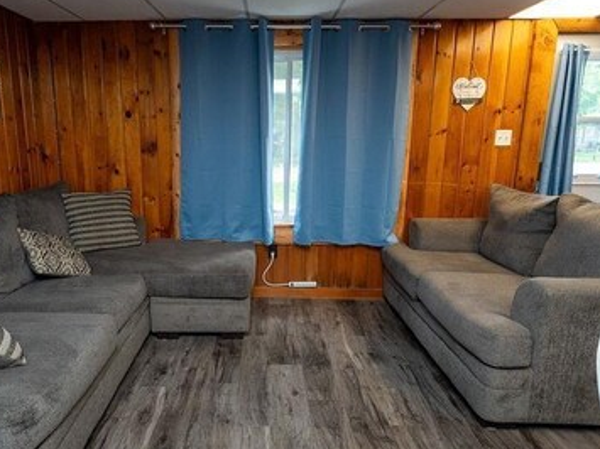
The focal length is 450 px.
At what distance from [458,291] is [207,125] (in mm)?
2079

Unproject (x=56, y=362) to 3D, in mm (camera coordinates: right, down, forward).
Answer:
(-916, 516, 1597)

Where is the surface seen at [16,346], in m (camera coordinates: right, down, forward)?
(-1.07, 0.46, 1.58)

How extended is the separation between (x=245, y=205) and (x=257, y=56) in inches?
43.4

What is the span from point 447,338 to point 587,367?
62 cm

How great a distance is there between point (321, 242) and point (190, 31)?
73.8 inches

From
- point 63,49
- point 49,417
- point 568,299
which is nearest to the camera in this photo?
point 49,417

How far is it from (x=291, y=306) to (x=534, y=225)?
68.6 inches

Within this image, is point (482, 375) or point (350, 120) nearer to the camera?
point (482, 375)

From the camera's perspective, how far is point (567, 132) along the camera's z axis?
11.8 ft

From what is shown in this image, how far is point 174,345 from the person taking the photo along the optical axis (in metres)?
2.82

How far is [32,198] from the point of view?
2751mm

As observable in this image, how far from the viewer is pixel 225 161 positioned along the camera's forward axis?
344 centimetres

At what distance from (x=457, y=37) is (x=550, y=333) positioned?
2.29 m

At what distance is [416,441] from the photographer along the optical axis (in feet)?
6.81

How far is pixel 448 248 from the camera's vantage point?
11.6 ft

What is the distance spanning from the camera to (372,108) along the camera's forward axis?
3.48 metres

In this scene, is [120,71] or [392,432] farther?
[120,71]

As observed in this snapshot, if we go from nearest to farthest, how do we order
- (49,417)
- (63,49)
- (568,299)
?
(49,417) < (568,299) < (63,49)

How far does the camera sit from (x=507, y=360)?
2126 mm

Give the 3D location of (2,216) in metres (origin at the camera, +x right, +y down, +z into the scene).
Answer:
(-1.64, -0.04, 2.32)

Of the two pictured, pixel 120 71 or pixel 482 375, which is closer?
pixel 482 375

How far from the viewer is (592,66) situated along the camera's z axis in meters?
3.68
